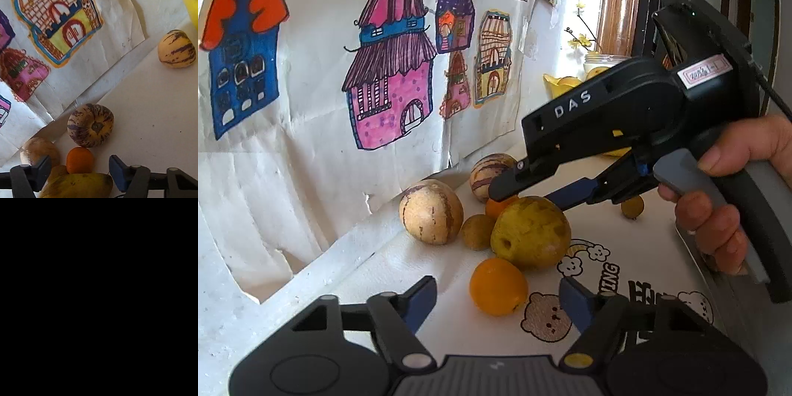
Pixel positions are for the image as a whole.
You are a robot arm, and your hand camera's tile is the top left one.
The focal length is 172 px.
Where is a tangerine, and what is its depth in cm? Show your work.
Location: (80, 160)
Opposite edges: (66, 160), (94, 160)
Size in the image = 94 - 66 = 28 px
Physical size ≈ 3.0 cm
Distance from the camera = focal length * physical size / size in the image = 172 * 3.0 / 28 = 18.4 cm
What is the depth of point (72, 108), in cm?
22.6
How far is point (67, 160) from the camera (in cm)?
17.4
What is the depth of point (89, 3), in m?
0.155
